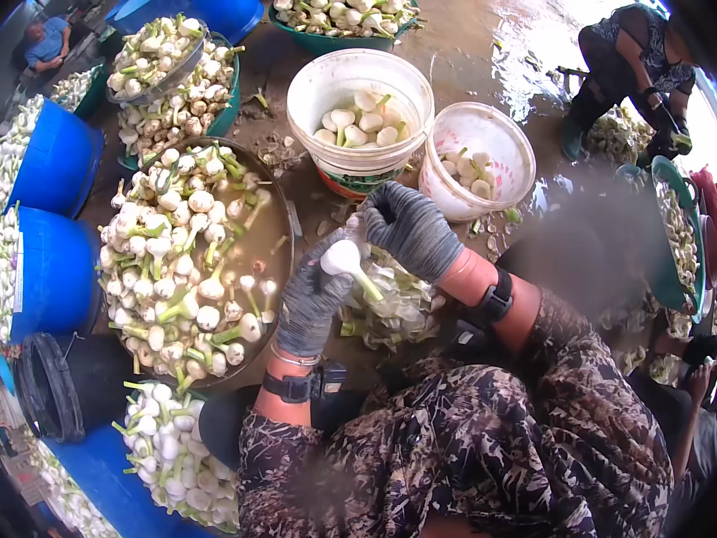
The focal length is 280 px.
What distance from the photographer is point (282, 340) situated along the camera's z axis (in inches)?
11.86

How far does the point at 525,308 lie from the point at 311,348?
251 millimetres

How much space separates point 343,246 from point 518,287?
20.6cm

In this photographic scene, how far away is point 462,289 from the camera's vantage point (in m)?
0.274

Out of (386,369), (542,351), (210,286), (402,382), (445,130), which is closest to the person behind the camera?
(542,351)

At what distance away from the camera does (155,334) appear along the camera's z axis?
47.9 centimetres

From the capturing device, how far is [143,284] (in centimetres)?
45.7

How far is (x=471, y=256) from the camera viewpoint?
0.288m

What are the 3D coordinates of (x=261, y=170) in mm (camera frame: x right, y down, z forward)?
(-211, -220, 557)

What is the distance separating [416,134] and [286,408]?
477 mm

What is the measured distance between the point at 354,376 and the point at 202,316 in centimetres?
43.3

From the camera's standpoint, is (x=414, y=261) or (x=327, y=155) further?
(x=327, y=155)

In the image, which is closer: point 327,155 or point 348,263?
point 348,263

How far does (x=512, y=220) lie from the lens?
73.4cm

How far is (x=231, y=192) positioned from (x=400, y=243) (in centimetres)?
47.6

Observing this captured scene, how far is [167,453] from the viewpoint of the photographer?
1.371 ft

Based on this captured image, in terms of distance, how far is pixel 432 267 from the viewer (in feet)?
0.911

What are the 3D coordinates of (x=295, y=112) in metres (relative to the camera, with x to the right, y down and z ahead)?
(-0.153, -0.398, 0.605)

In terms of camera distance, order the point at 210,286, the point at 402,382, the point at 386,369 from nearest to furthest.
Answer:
the point at 402,382
the point at 386,369
the point at 210,286

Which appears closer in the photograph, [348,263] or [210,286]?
[348,263]

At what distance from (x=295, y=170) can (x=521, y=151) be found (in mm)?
618

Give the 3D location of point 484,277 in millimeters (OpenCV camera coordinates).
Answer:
(135, 9, 274)

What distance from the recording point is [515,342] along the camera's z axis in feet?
0.936
